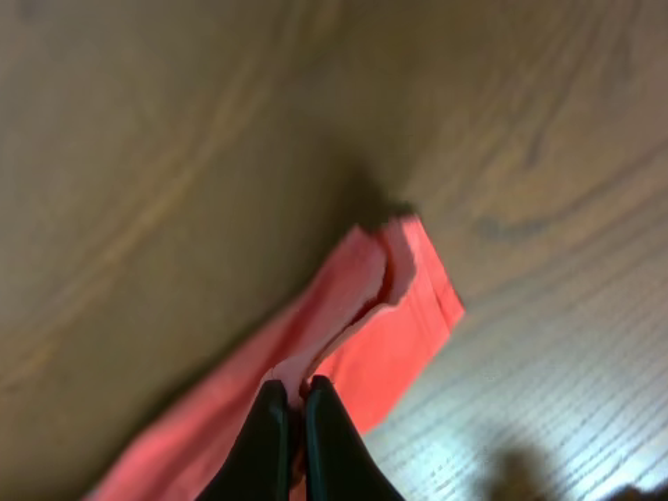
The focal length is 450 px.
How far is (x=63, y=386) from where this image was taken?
42.0cm

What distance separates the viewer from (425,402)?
33.5cm

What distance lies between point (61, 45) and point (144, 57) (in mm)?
97

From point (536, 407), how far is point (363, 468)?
297 millimetres

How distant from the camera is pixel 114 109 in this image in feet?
1.294

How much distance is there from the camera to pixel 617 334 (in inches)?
11.95

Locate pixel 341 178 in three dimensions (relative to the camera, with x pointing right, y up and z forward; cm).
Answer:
(0.5, 5.4, 34.5)

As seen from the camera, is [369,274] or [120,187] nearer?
[369,274]

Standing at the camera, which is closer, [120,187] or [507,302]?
[507,302]

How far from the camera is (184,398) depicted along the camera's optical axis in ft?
1.264

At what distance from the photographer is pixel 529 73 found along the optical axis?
310 millimetres

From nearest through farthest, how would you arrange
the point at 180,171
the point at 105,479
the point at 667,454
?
the point at 667,454 → the point at 180,171 → the point at 105,479

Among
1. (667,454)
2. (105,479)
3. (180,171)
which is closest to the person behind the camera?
(667,454)

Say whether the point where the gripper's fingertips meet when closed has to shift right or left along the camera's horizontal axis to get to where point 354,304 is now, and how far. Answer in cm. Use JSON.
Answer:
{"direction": "right", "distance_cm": 2.3}

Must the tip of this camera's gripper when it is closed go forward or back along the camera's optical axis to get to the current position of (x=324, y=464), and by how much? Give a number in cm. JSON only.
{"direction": "back", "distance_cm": 3.1}

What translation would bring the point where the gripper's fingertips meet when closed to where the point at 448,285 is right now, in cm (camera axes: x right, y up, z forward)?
(8.9, 0.9, 23.3)

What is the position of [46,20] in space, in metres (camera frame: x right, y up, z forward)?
(-0.278, 0.223, 0.410)

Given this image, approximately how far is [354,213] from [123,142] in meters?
0.223

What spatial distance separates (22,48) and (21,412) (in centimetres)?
36.9

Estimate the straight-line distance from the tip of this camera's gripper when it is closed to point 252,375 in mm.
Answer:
283

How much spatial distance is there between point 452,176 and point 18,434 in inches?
19.25

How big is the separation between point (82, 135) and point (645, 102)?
0.443 metres

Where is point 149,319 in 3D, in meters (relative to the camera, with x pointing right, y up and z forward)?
(-0.166, -0.062, 0.392)

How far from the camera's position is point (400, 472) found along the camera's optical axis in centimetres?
34.1

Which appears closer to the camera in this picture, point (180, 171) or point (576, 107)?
point (576, 107)

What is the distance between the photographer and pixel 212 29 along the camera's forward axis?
0.367 meters

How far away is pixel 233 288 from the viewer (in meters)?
0.370
